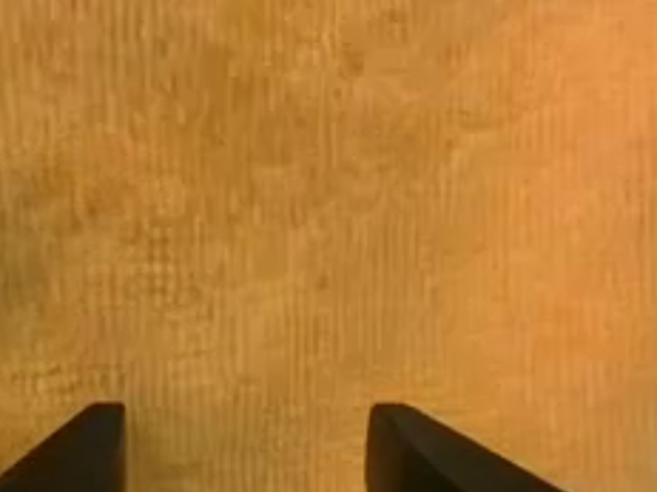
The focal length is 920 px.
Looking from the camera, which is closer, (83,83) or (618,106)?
(83,83)

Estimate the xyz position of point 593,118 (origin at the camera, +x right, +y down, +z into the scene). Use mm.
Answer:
(36, -18, 136)

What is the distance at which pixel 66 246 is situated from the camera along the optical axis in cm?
10.7

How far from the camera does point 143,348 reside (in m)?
0.11

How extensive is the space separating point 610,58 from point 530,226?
0.083ft

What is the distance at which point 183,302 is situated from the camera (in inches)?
4.49

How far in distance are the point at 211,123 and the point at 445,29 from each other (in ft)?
0.11

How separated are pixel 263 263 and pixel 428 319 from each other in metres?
0.03

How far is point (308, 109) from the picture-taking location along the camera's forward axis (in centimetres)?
11.8

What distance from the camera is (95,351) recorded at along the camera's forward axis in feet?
0.36

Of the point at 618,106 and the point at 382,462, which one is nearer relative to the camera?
the point at 382,462

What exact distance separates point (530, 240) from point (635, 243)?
0.02 metres

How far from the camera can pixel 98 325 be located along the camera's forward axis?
0.360 ft

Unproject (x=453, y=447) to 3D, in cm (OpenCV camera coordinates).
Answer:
(1.2, 2.0, 9.4)

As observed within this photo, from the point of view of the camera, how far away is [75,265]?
10.8cm

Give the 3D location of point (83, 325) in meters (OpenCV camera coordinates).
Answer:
(-0.030, 0.010, 0.109)

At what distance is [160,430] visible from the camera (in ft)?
0.38

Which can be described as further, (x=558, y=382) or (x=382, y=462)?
(x=558, y=382)

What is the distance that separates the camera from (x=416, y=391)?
0.13m

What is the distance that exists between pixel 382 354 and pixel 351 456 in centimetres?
1.5

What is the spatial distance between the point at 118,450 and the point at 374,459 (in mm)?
30
